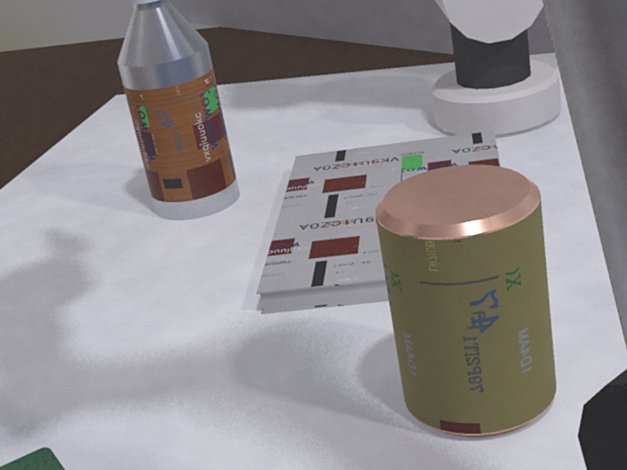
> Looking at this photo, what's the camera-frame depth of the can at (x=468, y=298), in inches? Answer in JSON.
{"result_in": 17.7}
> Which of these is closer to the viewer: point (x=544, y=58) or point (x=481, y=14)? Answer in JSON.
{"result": "point (x=481, y=14)"}
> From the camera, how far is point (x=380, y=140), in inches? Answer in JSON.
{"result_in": 34.3}
